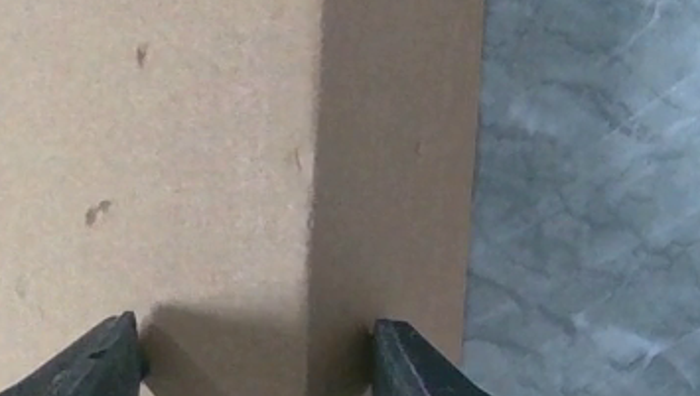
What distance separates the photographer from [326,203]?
131mm

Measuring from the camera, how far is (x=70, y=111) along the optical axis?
0.153 metres

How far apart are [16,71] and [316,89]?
0.067m

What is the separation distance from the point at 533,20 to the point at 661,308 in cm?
6.1

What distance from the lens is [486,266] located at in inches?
7.18

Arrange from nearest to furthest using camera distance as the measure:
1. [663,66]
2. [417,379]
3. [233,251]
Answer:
1. [417,379]
2. [233,251]
3. [663,66]

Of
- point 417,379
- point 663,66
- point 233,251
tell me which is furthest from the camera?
point 663,66

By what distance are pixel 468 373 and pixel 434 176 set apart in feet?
0.164

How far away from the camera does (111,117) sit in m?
0.148

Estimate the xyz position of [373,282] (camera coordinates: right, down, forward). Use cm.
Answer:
(0.4, 1.4, 14.5)

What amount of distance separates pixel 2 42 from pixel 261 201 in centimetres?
6.7

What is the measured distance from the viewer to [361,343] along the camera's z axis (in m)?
0.144

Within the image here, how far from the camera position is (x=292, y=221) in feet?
0.426

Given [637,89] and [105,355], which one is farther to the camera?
[637,89]

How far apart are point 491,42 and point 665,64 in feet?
0.112

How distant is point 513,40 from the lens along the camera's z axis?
0.177m

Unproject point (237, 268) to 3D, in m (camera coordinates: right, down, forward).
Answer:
(-0.018, 0.011, 0.135)

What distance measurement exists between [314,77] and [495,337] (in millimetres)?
81

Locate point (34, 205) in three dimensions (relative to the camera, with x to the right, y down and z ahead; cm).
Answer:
(-6.0, 0.2, 15.9)

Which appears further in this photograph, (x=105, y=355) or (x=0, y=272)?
(x=0, y=272)

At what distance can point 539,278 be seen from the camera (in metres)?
0.177

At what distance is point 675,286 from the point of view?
0.538 ft
